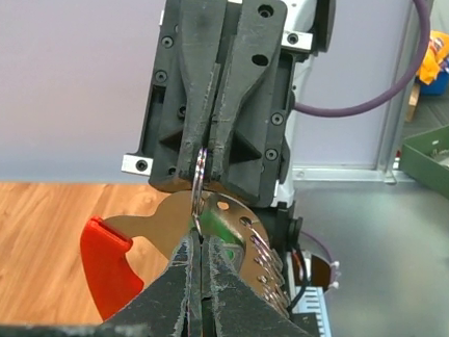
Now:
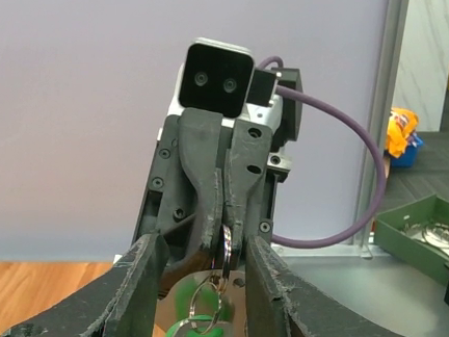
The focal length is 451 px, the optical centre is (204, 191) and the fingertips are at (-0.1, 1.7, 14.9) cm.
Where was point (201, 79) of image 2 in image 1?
out of view
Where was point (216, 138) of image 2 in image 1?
[219, 24]
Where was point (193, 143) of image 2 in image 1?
[193, 32]
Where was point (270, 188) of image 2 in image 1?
[286, 73]
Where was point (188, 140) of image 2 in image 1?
[187, 29]
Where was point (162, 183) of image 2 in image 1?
[166, 77]
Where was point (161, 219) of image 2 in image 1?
[165, 118]
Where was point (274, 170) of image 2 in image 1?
[292, 50]
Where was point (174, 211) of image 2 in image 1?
[177, 109]
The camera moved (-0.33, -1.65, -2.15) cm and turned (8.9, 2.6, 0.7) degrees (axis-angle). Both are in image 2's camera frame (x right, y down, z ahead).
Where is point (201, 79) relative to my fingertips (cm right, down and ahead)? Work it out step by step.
Same point in image 1: out of view, so can't triangulate
Depth by eye ≈ 27.2 cm
Right of the camera = (x - centre x) * depth / focal length = (201 - 204) * 27.2 / 451 = -0.2 cm
Down from the camera = (y - centre y) * depth / focal length = (79 - 191) * 27.2 / 451 = -6.8 cm
From the fingertips = (right, down, depth) - fingertips = (-0.2, -6.8, 27.2) - (-0.1, 1.7, 14.9) = (-0.1, -8.5, 12.3) cm
If I closed now, would that point be between the fingertips? no
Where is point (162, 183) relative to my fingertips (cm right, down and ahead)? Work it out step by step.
Same point in image 1: (166, 77)
Lens distortion: small
Corrected for the turn = (166, 77) rotated by (-8.9, -2.6, -0.7) degrees = (146, 149)
Disparity in y = 149 - 183 = -34 px
Pixels from centre = 149 - 191 = -42 px
Depth = (focal length * move down - pixels from centre * move ahead) / disparity = (451 * (-1.65) - (-42) * (-2.15)) / (-34) = (-744.15 - 90.3) / (-34) = -834.45 / (-34) = 24.5 cm
Right of the camera = (x - centre x) * depth / focal length = (162 - 204) * 24.5 / 451 = -2.3 cm
Down from the camera = (y - centre y) * depth / focal length = (183 - 191) * 24.5 / 451 = -0.4 cm
From the fingertips = (right, down, depth) - fingertips = (-2.3, -0.4, 24.5) - (-0.1, 1.7, 14.9) = (-2.2, -2.1, 9.6) cm
If I closed now, would that point be between the fingertips? no
